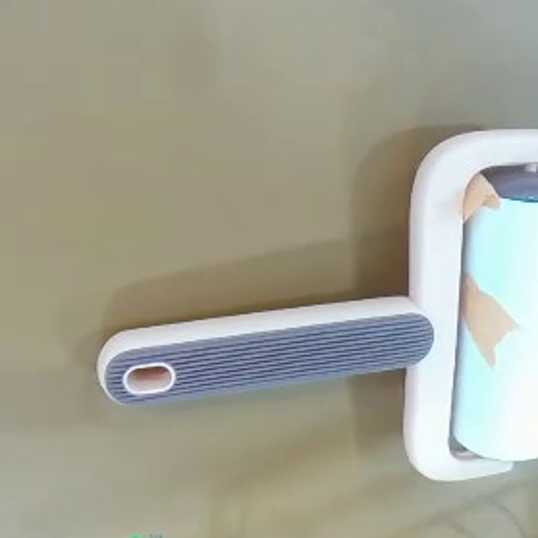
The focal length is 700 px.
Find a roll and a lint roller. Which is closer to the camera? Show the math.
Roll: at (525, 213), depth: about 21.3 cm
Lint roller: at (483, 328), depth: about 23.7 cm
Depths: 21.3 < 23.7
Closer to the camera: roll
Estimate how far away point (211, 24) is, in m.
0.189
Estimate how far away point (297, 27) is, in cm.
19.9
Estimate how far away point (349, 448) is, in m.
0.277
